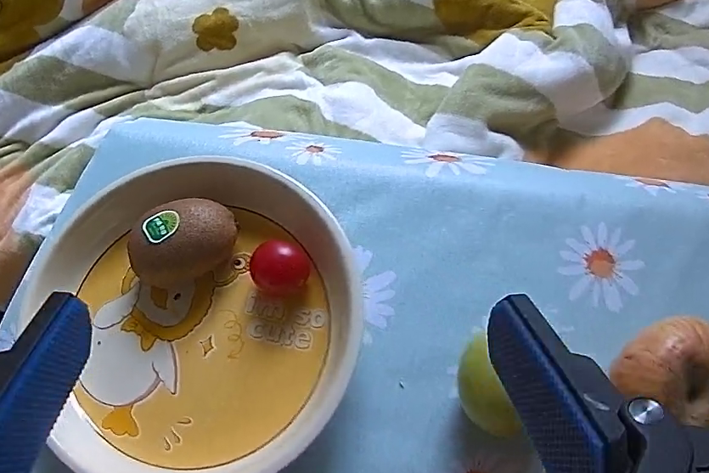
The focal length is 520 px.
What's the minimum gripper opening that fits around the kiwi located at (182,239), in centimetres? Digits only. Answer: 4.5
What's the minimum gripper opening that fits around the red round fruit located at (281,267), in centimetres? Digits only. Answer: 3.2
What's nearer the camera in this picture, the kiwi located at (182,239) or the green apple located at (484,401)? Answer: green apple
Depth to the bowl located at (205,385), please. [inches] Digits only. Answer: 10.3
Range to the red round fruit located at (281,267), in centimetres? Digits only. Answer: 26.8
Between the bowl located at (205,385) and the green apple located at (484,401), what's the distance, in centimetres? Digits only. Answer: 14.5
